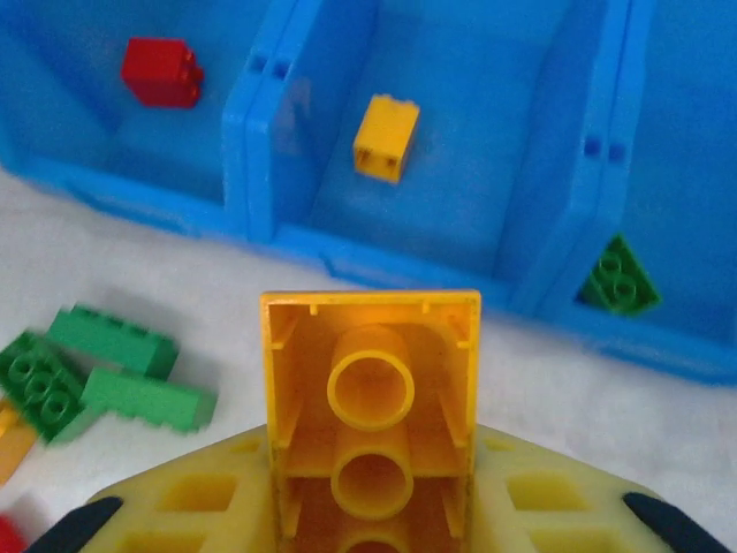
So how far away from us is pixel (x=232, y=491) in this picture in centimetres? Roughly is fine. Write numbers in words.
seven centimetres
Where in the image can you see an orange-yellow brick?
(x=371, y=381)
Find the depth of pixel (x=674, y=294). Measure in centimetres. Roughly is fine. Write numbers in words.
twenty-nine centimetres
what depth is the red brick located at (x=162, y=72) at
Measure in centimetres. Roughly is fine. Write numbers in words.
thirty centimetres
